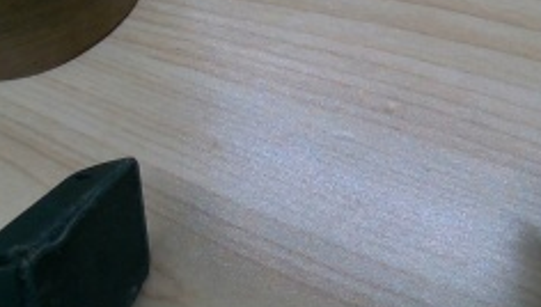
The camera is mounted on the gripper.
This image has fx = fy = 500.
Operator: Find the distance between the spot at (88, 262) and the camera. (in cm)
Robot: That's 6.9 cm.
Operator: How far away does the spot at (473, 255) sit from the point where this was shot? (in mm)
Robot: The camera is 97 mm from the spot at (473, 255).
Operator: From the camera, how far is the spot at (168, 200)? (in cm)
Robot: 10.8 cm, roughly.
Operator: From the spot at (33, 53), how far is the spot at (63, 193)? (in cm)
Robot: Around 6.3 cm.
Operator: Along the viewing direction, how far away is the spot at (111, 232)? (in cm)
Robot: That's 7.5 cm.
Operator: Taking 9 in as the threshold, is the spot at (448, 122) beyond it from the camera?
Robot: no
